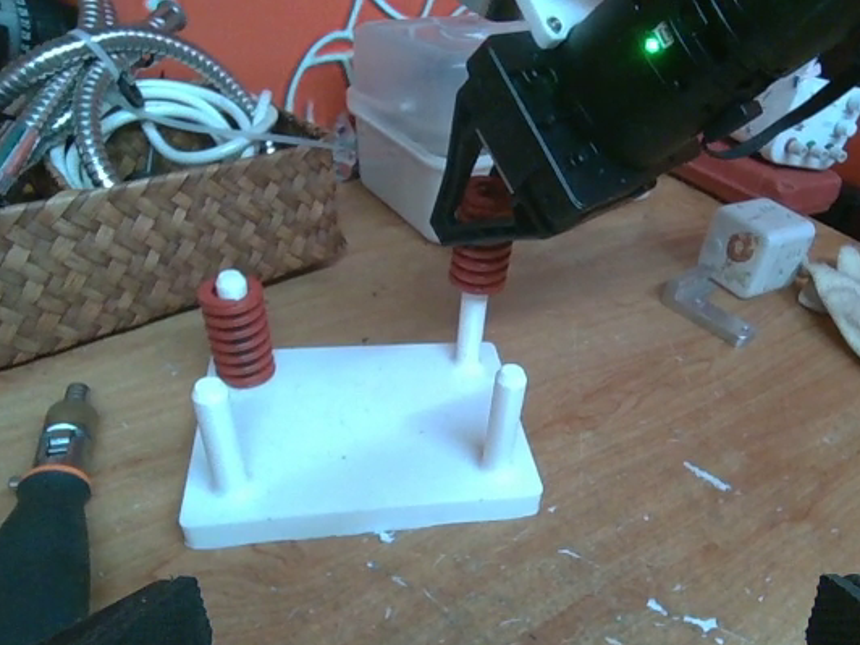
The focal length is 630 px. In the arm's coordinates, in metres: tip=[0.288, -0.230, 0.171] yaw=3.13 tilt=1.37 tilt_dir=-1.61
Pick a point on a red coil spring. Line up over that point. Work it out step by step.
Red coil spring: at (235, 322)
Spot straight below the gripper: below the image
Offset right in the image ~ -0.121 m
Offset up in the image ~ 0.202 m
Image right, in the arm's axes = (cos(yaw), sin(yaw)) = (cos(3.13), sin(3.13)) = (-1.000, 0.012)
Image up, in the arm's axes = (-sin(yaw), cos(yaw)) = (-0.012, -1.000)
Move = offset right * image right + offset up * image up = -0.121 * (-1.000, 0.012) + 0.202 * (-0.012, -1.000) = (0.119, -0.203) m
Target = tip + move = (0.288, -0.230) + (0.119, -0.203) = (0.407, -0.433) m
Length of the move = sqrt(0.119**2 + (-0.203)**2) = 0.235 m
Lined up already (within 0.02 m)? 0.235 >= 0.02, so no
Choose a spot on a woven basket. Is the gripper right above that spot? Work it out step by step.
Woven basket: at (80, 265)
Spot straight below the gripper: below the image
Offset right in the image ~ -0.215 m
Offset up in the image ~ 0.240 m
Image right, in the arm's axes = (cos(yaw), sin(yaw)) = (cos(3.13), sin(3.13)) = (-1.000, 0.012)
Image up, in the arm's axes = (-sin(yaw), cos(yaw)) = (-0.012, -1.000)
Move = offset right * image right + offset up * image up = -0.215 * (-1.000, 0.012) + 0.240 * (-0.012, -1.000) = (0.212, -0.243) m
Target = tip + move = (0.288, -0.230) + (0.212, -0.243) = (0.500, -0.473) m
Length of the move = sqrt(0.212**2 + (-0.243)**2) = 0.322 m
Lined up (within 0.02 m)? 0.322 >= 0.02, so no
